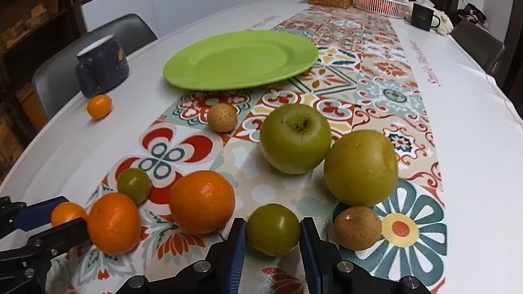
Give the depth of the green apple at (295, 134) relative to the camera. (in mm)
135 millimetres
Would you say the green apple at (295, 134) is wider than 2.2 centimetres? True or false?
true
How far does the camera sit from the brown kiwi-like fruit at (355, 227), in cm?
11 centimetres
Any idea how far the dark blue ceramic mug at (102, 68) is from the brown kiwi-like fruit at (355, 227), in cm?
40 centimetres
